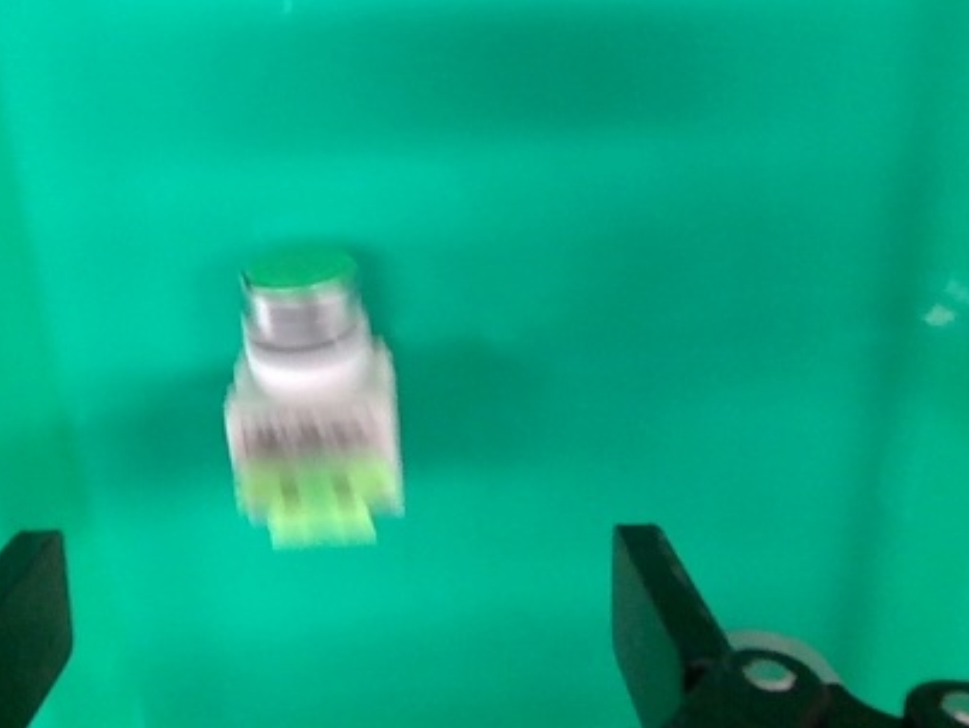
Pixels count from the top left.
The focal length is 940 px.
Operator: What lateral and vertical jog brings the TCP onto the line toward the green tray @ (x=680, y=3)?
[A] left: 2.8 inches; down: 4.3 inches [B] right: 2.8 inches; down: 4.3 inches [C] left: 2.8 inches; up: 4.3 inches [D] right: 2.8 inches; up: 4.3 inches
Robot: D
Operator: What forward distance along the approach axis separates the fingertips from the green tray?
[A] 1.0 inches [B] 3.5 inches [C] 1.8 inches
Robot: C
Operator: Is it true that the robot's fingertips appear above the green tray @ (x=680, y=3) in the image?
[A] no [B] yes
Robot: A
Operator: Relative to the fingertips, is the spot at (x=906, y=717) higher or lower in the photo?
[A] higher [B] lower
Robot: B
